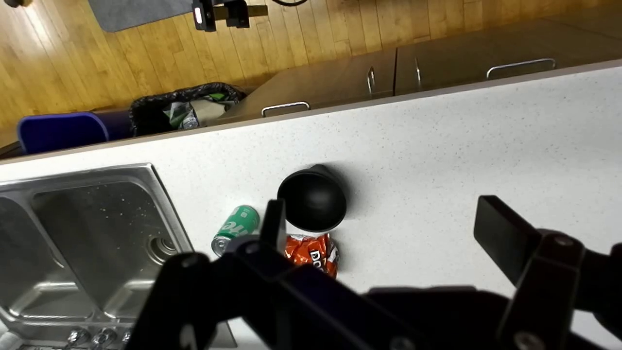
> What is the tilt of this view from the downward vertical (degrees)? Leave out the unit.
31
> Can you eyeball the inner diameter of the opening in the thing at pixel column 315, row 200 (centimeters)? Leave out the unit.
10.9
